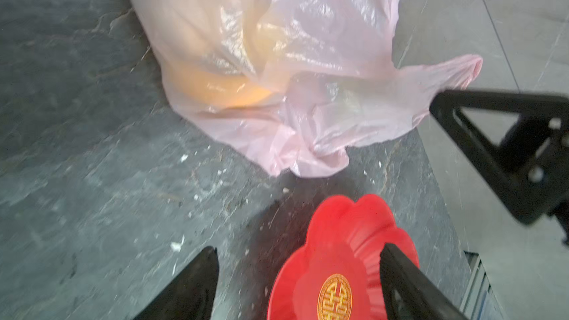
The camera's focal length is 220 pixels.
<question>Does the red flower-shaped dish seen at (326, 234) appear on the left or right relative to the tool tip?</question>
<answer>Confirmed: right.</answer>
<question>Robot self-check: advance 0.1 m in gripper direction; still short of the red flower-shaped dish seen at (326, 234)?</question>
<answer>Yes</answer>
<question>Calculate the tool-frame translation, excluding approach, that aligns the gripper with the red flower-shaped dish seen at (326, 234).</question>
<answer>The gripper should go 0.037 m right and 0.150 m down.</answer>
